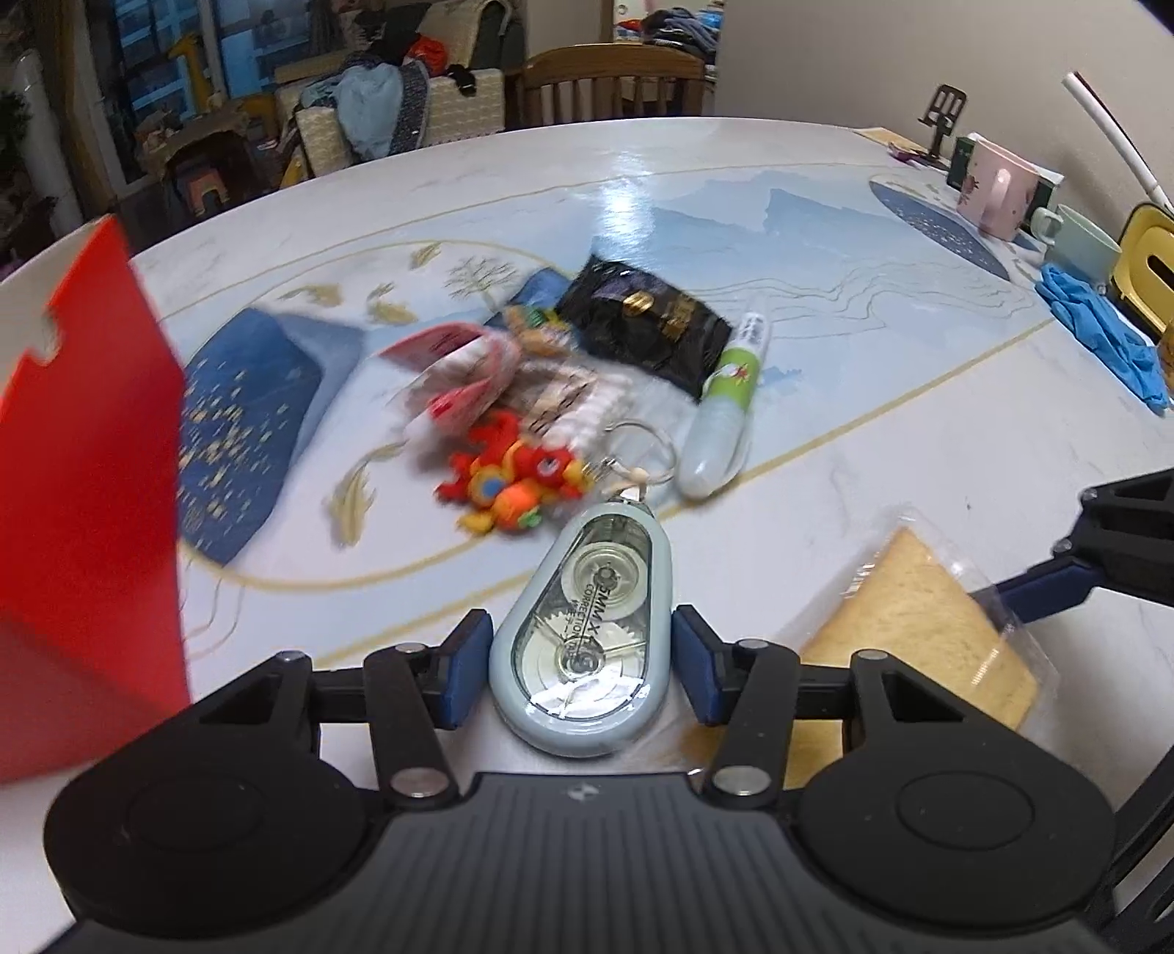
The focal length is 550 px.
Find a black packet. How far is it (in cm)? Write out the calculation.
Location: (629, 316)
Endpoints: (567, 289), (718, 358)
Apparent size = sqrt((718 - 567)**2 + (358 - 289)**2) = 166 px
True size ~ 7.4 cm
Depth = focal length * true size / apparent size = 550 * 7.4 / 166 = 24.5 cm
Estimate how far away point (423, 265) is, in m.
0.308
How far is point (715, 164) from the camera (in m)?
0.437
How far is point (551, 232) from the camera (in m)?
0.332
